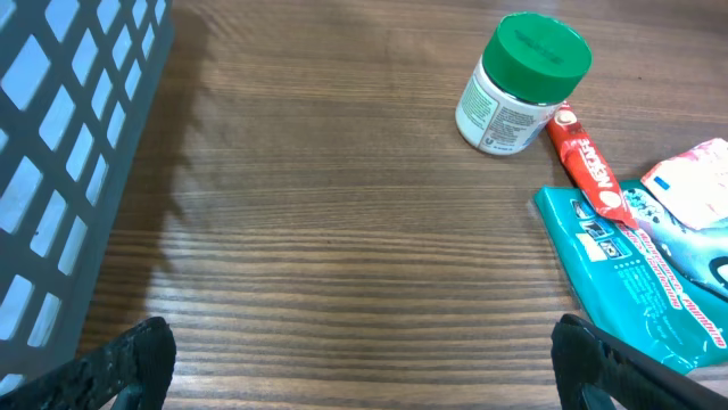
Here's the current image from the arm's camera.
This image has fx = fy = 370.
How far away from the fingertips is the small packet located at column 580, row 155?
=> 26.9 centimetres
